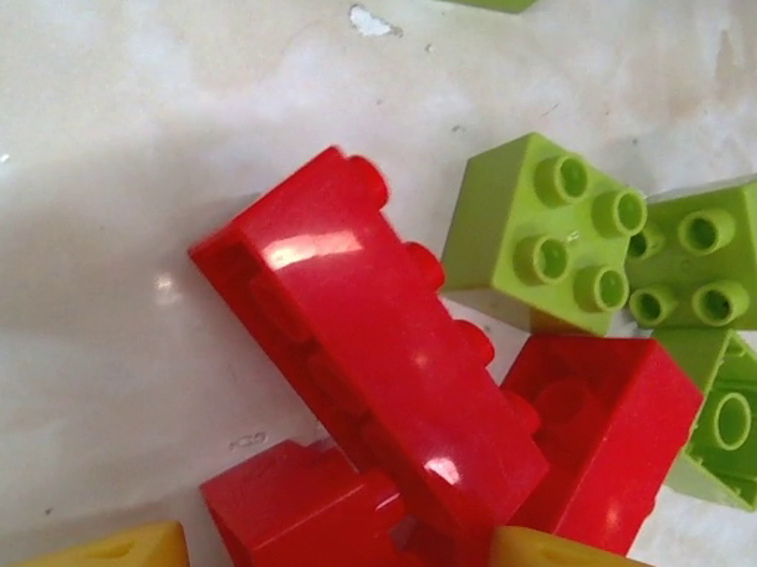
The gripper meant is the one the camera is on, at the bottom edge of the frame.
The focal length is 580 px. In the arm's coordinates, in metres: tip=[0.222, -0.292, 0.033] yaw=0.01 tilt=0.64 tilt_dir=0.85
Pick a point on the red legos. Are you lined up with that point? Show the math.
Red legos: pixel (379, 382)
Going straight down, the gripper lands at: (336, 553)
Gap right in the picture ~ 0.000 m
Gap up in the picture ~ 0.028 m
Picture right, in the arm's axes = (cos(yaw), sin(yaw)) = (cos(0.01), sin(0.01)) = (1.000, 0.010)
Picture up, in the arm's axes = (-sin(yaw), cos(yaw)) = (-0.010, 1.000)
Move = gap right * picture right + gap up * picture up = 0.000 * (1.000, 0.010) + 0.028 * (-0.010, 1.000) = (0.000, 0.028) m
Target = tip + move = (0.222, -0.292) + (0.000, 0.028) = (0.222, -0.264) m
Length of the move = sqrt(0.000**2 + 0.028**2) = 0.028 m
Lined up (within 0.02 m)? 0.028 >= 0.02, so no
